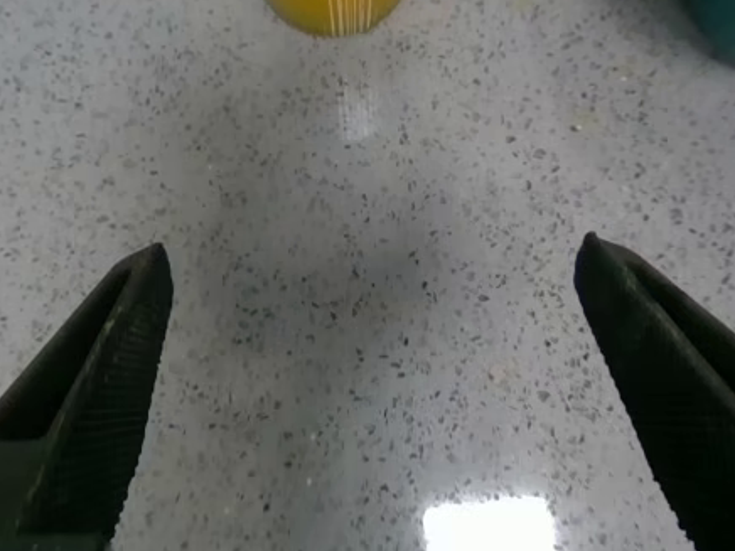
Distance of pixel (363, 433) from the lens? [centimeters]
22.7 cm
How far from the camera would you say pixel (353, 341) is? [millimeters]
233 mm
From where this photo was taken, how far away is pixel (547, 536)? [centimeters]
22.3 cm
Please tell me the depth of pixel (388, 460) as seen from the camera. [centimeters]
22.6 cm
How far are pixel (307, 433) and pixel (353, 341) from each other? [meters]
0.043 m
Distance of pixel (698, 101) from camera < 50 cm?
Yes
